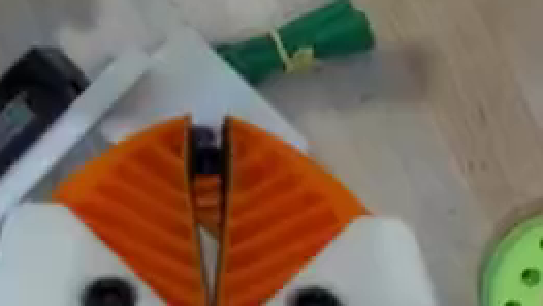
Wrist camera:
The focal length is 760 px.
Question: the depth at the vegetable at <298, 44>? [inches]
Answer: 15in.

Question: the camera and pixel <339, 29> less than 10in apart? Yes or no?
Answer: No.

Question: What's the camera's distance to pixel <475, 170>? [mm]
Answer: 415mm.

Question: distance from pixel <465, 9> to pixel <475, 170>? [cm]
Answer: 9cm.

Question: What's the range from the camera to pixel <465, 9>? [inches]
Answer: 16in.

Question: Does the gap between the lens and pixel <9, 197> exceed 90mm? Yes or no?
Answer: Yes.

